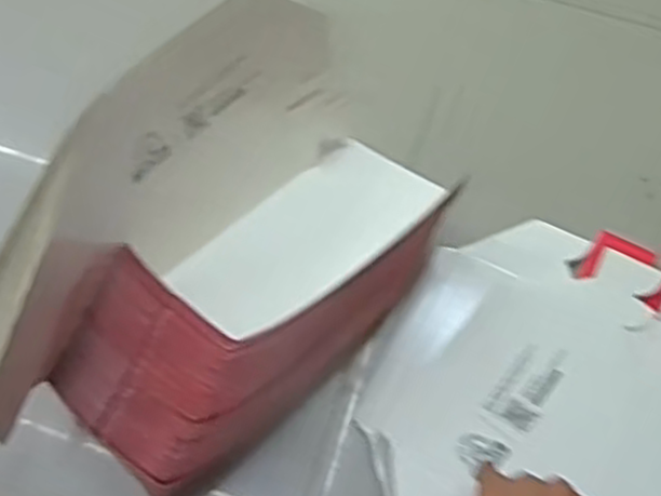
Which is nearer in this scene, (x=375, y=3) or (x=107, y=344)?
(x=107, y=344)

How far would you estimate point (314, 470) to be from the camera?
0.647 m

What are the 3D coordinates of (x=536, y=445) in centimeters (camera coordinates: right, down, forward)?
(15.1, 14.6, 63.4)

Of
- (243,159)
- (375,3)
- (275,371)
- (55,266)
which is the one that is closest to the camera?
(55,266)

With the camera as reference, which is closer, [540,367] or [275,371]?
[275,371]

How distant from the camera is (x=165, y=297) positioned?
55.8 cm

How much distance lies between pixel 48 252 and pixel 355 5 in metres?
1.217

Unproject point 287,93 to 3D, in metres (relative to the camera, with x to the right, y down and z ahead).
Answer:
(-0.034, -0.124, 0.666)

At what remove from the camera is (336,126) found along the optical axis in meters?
0.715

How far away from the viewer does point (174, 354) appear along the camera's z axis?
0.560m

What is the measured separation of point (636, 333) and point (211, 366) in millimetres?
356

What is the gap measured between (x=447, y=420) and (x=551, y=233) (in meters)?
0.191

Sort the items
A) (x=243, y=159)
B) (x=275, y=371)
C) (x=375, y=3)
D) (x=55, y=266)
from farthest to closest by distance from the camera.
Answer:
(x=375, y=3), (x=243, y=159), (x=275, y=371), (x=55, y=266)

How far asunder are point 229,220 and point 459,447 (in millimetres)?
248

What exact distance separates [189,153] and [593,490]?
0.379 m

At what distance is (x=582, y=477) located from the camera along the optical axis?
62.7 cm

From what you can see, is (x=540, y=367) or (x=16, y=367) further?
(x=540, y=367)

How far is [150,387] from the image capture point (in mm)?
570

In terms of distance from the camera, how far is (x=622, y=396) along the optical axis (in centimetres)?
66.9

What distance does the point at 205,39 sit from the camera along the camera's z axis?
1.857 ft

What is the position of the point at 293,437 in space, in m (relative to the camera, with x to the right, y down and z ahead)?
(-0.030, 0.150, 0.664)

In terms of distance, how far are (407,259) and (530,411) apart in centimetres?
14.9

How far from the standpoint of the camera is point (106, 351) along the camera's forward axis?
0.588m
